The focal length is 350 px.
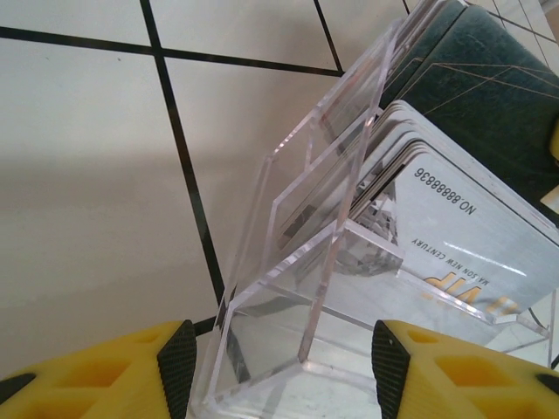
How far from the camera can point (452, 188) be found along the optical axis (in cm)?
9.8

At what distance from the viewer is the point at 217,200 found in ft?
0.41

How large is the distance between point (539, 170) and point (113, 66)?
14.9cm

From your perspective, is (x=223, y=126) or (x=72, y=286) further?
(x=223, y=126)

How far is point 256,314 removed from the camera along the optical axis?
118mm

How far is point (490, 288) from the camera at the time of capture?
0.12 m

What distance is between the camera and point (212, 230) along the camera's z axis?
0.396 ft

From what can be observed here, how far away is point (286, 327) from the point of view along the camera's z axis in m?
0.12

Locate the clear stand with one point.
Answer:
(297, 227)

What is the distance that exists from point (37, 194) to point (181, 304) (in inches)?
2.02

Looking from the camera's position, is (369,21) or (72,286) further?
(369,21)

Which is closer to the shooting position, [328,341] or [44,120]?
[44,120]

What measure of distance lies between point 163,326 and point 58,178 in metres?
0.05

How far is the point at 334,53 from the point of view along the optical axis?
19.0 centimetres

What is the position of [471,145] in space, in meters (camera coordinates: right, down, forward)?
(0.060, -0.021, 0.107)

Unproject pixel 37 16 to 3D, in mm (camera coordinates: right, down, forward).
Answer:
(-76, -62, 109)

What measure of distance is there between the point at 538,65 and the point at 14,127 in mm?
154

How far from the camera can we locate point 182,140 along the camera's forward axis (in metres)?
0.12
